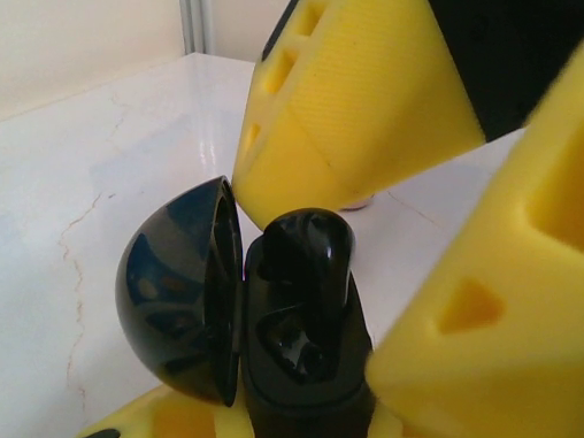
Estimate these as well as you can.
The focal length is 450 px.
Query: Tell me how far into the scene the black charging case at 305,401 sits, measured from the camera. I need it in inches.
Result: 2.5
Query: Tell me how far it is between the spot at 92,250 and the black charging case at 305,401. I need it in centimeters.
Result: 30.0
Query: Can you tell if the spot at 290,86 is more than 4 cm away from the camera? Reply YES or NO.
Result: YES
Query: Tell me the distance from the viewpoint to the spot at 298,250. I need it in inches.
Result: 3.1
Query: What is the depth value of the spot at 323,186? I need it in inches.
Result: 3.8
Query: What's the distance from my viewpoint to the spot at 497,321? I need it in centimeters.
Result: 3.9
